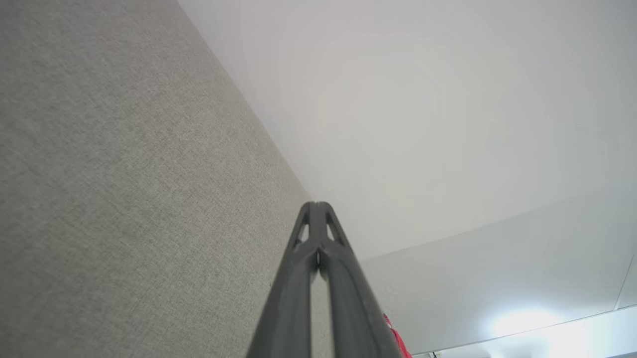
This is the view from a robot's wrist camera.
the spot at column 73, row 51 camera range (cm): 16.7
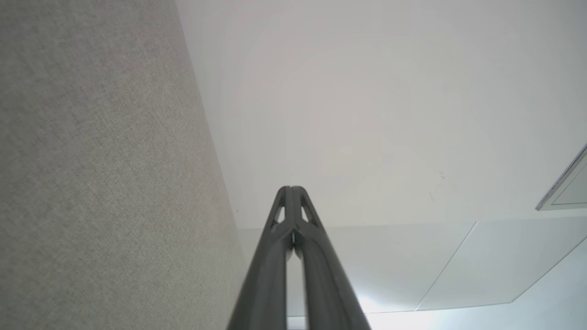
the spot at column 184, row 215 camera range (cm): 26.8
